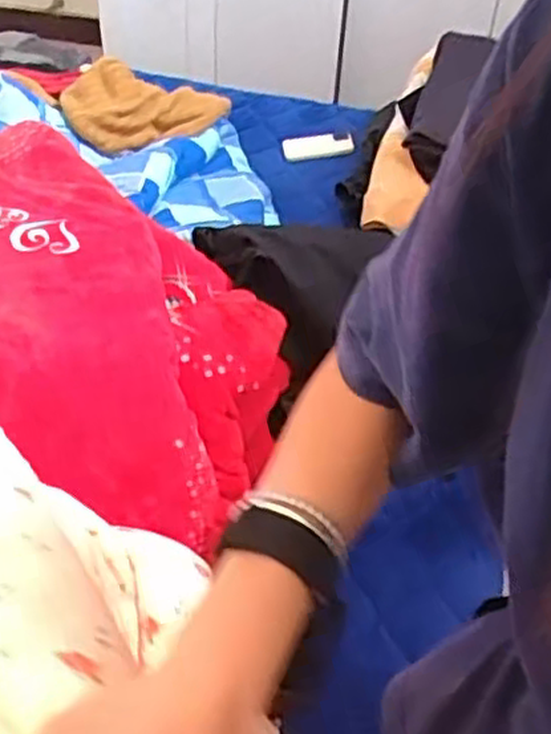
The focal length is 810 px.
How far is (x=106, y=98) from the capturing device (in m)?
1.56

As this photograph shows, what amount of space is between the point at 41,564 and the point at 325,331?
83.9 centimetres

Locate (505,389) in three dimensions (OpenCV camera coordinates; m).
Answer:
(0.097, 0.008, 0.366)

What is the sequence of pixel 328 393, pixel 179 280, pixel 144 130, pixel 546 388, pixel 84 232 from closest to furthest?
pixel 546 388 < pixel 328 393 < pixel 84 232 < pixel 179 280 < pixel 144 130

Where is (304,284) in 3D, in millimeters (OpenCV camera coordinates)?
(40, -124, 1204)

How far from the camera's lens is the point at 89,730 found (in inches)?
12.82

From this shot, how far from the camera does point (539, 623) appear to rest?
0.31m

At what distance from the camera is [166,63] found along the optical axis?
257.8 centimetres

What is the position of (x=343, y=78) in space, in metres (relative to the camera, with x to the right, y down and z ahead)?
(0.194, -0.846, 2.360)

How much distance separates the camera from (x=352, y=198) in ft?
5.13

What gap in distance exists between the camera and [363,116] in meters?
1.87

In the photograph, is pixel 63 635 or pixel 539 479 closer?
pixel 539 479

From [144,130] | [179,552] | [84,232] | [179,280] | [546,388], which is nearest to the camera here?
[546,388]

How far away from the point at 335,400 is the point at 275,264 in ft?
2.43

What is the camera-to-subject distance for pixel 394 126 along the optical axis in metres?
1.56

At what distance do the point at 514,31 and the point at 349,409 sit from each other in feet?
0.70

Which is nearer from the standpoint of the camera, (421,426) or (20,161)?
(421,426)

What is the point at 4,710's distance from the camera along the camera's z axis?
365 mm

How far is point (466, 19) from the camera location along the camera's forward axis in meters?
2.48

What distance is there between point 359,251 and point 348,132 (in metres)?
0.68

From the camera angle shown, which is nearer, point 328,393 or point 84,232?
point 328,393

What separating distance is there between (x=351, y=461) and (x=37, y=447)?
458 mm

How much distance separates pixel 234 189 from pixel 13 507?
3.817ft
